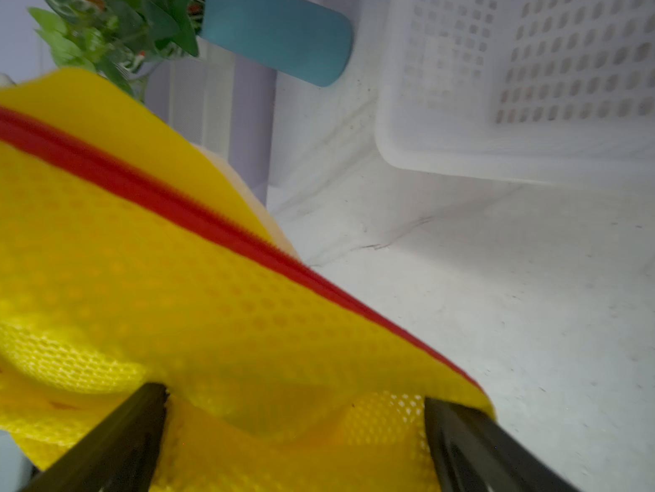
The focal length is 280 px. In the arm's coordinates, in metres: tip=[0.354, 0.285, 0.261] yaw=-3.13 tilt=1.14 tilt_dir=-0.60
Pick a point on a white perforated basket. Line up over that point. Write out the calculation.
White perforated basket: pixel (547, 76)
Going straight down, the gripper lands at: (575, 323)
Error right in the image ≈ -0.002 m
Error up in the image ≈ 0.183 m
Image right, in the arm's axes = (cos(yaw), sin(yaw)) = (cos(-3.13), sin(-3.13)) = (-1.000, -0.012)
Image up, in the arm's axes = (-sin(yaw), cos(yaw)) = (0.012, -1.000)
Move = error right × image right + error up × image up = -0.002 × (-1.000, -0.012) + 0.183 × (0.012, -1.000) = (0.004, -0.183) m
New position = tip + move = (0.354, 0.285) + (0.004, -0.183) = (0.358, 0.102) m
Distance to move = √(0.004² + (-0.183)²) = 0.183 m
Lined up already (within 0.02 m)? 0.183 ≥ 0.02, so no
